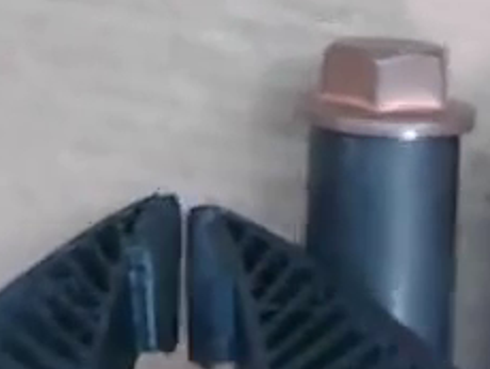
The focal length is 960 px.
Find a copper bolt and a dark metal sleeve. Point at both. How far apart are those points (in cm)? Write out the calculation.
Copper bolt: at (384, 86), depth ≈ 10.9 cm
Dark metal sleeve: at (384, 193), depth ≈ 11.0 cm
Gap across the image ≈ 1.2 cm
Depth gap = 11.0 - 10.9 = 0.1 cm
Distance = √(gap across the image² + depth gap²) = √(1.2² + 0.1²) = 1.2 cm
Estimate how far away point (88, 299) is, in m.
0.105
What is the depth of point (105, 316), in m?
0.101
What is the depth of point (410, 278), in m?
0.111
